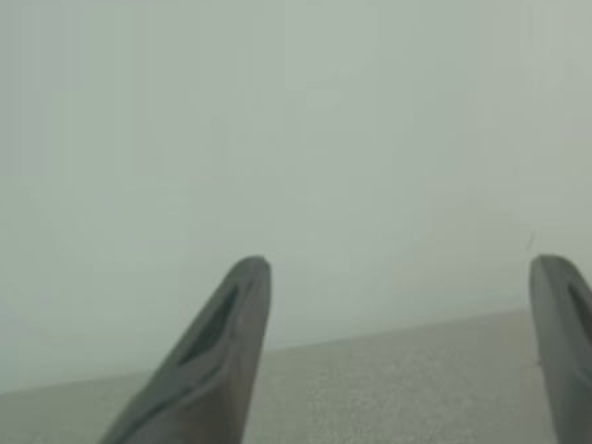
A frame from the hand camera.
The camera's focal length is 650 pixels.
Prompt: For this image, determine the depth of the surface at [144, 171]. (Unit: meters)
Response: 0.57 m.

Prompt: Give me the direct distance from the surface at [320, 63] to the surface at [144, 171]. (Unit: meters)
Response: 0.17 m.

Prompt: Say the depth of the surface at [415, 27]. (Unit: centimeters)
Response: 54 cm.

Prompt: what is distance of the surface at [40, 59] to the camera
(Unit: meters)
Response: 0.54 m.

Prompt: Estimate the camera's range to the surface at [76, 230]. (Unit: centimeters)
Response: 58 cm.

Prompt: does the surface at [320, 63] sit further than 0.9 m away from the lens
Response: No.

